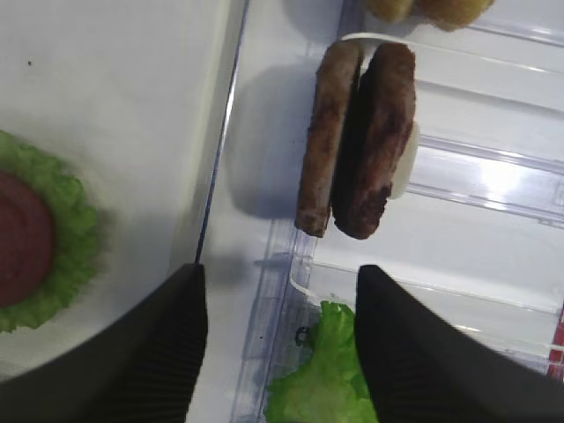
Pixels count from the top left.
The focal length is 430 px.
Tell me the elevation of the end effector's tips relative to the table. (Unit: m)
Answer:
Roughly 0.141 meters.
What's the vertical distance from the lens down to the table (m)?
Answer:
Roughly 0.262 meters.
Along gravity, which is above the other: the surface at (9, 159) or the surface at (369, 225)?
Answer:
The surface at (369, 225).
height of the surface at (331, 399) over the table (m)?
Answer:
Roughly 0.063 meters.
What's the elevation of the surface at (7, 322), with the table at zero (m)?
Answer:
Roughly 0.019 meters.
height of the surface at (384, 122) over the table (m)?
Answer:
Roughly 0.095 meters.
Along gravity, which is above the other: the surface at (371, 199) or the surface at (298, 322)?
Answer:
The surface at (371, 199).
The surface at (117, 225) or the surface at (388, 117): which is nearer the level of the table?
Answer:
The surface at (117, 225).
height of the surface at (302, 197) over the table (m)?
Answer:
Roughly 0.083 meters.
